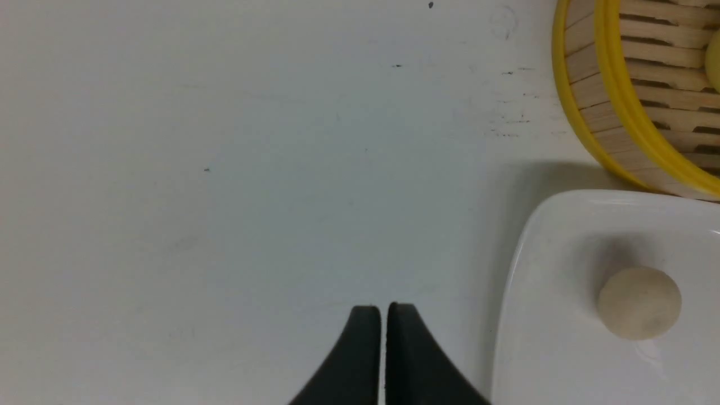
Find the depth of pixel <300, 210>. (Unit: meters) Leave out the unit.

0.339

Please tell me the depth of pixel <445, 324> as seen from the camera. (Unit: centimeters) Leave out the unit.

35.5

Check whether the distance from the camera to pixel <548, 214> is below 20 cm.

Nope.

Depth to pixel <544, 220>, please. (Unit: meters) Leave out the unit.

0.348

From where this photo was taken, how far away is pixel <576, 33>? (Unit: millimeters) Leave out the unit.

332

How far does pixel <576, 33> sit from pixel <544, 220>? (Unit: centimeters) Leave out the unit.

12.4

